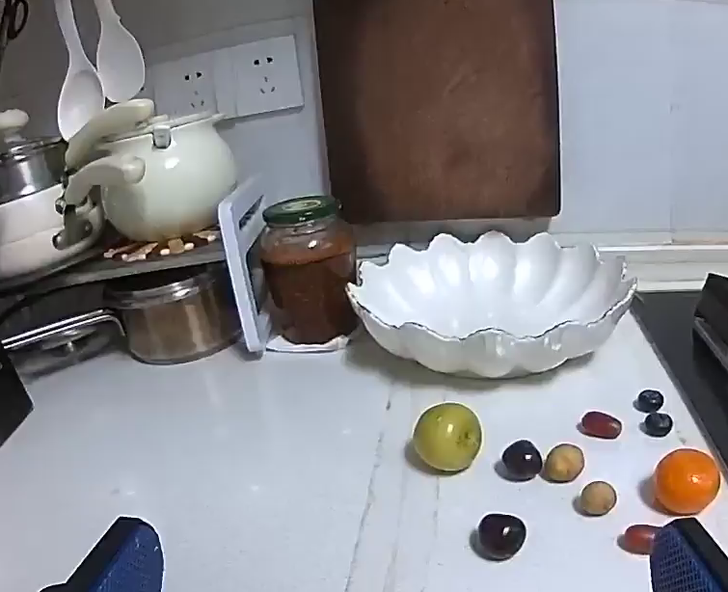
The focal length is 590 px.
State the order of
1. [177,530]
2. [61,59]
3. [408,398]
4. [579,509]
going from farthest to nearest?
[61,59]
[408,398]
[177,530]
[579,509]

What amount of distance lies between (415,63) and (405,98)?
42mm

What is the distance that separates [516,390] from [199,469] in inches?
10.80

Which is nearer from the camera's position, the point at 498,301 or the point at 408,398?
the point at 408,398

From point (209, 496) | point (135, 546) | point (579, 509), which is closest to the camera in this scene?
point (135, 546)

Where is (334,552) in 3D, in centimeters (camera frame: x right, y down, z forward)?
(-2.0, 15.9, 34.5)

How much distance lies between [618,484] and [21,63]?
0.828 metres

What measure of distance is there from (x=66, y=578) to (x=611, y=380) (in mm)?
469

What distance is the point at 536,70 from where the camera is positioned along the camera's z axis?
60.1cm

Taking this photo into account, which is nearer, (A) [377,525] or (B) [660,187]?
(A) [377,525]

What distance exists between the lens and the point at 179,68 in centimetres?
68.1

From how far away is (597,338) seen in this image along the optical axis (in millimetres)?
484

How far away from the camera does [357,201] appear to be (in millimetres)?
690

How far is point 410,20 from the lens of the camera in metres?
0.604

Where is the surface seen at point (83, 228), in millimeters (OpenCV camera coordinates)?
(-322, -82, 625)

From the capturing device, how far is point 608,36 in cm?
59.7

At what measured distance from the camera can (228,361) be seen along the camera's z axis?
62.5 cm

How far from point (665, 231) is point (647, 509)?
0.449m

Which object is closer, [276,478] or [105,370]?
[276,478]

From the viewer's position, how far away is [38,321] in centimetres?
72.8

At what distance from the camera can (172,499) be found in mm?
412

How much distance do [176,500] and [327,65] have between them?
0.481 metres

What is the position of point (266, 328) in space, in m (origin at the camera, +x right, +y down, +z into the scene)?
(-0.105, 0.034, 0.635)
